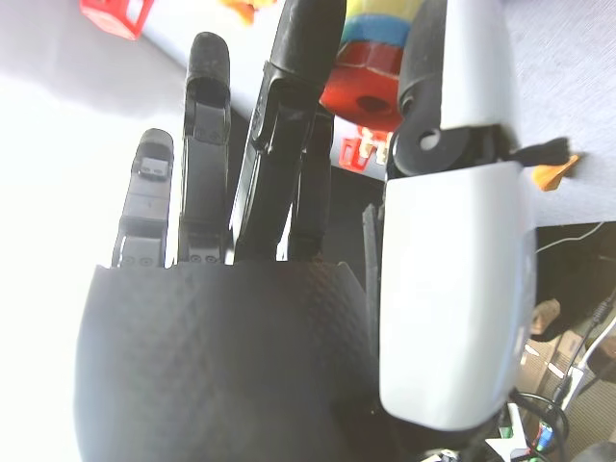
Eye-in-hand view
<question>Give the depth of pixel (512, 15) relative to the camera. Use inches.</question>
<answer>About 5.4 in.</answer>
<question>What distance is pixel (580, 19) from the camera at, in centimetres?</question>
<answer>Approximately 12.5 cm.</answer>
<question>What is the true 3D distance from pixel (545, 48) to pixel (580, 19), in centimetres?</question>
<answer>The distance is about 2.5 cm.</answer>
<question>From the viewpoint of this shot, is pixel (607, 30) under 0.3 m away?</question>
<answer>yes</answer>
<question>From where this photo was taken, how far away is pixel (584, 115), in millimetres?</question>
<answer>It's roughly 196 mm from the lens.</answer>
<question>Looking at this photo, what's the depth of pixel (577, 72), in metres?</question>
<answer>About 0.158 m from the camera.</answer>
